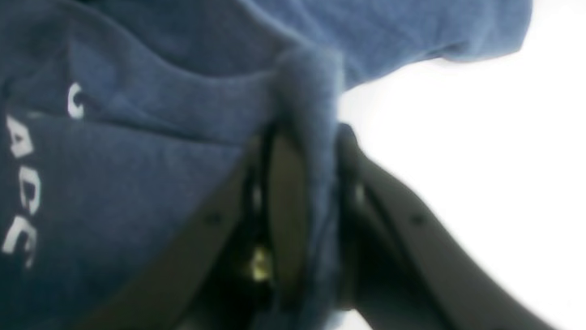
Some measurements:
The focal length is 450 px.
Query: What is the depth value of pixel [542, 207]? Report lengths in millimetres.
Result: 260 millimetres.
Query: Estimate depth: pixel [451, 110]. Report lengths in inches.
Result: 11.4 inches.
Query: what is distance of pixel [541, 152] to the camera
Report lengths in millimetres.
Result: 276 millimetres.
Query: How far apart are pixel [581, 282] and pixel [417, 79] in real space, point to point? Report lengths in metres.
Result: 0.159 metres.
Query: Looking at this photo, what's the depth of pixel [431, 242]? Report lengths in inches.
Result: 3.0 inches.
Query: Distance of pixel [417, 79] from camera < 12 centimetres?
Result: No.
